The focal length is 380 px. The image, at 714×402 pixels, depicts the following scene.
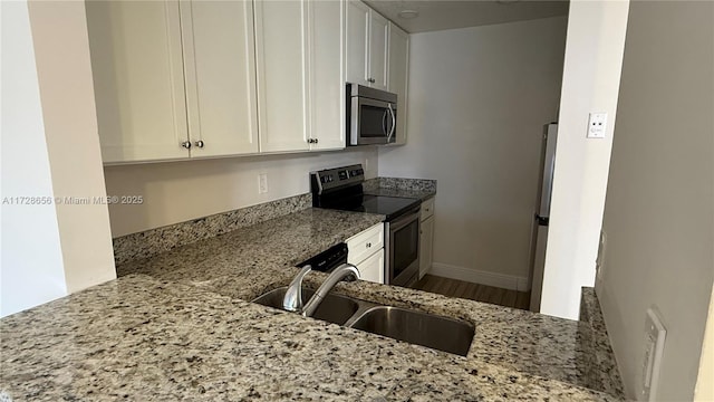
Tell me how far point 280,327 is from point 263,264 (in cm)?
79

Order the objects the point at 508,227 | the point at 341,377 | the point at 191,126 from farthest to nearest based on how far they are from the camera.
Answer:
the point at 508,227 > the point at 191,126 > the point at 341,377

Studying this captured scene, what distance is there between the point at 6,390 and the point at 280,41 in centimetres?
176

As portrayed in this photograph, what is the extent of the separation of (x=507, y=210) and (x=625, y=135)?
2770 millimetres

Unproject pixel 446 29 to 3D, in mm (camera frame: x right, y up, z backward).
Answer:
(818, 1559, -3439)

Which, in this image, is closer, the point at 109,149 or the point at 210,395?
the point at 210,395

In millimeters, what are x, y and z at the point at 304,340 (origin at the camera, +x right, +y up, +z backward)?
(-104, -274, -744)

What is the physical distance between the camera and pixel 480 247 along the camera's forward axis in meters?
3.65

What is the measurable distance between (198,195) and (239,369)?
4.70 ft

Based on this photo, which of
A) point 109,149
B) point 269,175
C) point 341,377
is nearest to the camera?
point 341,377

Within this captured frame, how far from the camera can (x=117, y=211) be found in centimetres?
155

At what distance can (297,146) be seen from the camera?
2.15m

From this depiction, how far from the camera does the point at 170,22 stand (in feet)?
4.52

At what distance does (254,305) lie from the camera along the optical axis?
907 mm

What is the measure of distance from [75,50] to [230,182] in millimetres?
1203

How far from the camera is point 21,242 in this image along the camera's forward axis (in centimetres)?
98

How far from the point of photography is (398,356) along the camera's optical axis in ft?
2.26

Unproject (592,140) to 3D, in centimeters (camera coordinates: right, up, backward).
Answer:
(112, 29, -179)

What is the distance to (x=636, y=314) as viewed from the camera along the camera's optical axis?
23.2 inches

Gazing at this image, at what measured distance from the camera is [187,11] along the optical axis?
1434 mm

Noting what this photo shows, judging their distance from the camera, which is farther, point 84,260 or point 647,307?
point 84,260

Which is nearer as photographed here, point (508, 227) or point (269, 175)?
point (269, 175)

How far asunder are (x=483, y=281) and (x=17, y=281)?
3.46m
